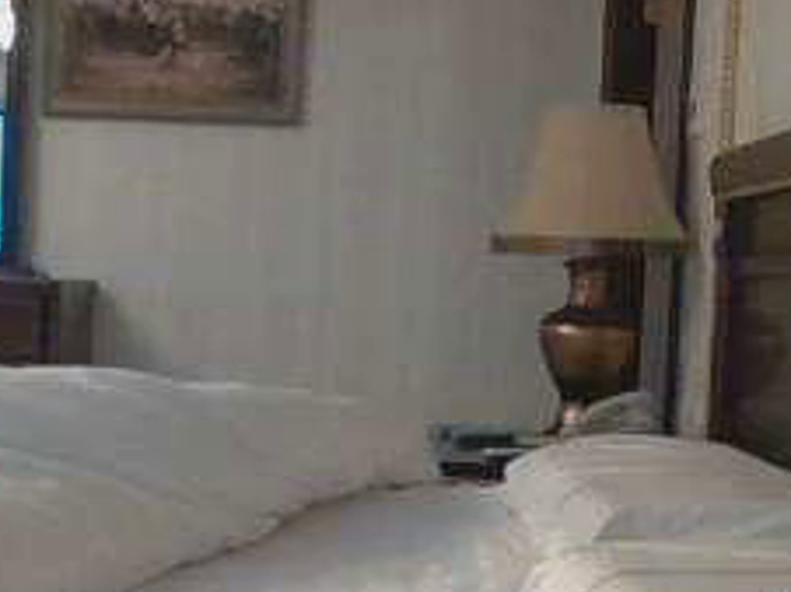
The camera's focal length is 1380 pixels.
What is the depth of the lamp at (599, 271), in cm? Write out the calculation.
Real size ≈ 57.3 cm
Opposite edges: (546, 118), (633, 369)
Apparent size = √((633 - 546)² + (369 - 118)²) = 266 px
Distance from the camera = focal length · real size / apparent size = 1380 · 57.3 / 266 = 297.3 cm
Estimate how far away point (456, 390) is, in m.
4.270
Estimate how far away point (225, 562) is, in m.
1.716
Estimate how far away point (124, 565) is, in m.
1.509
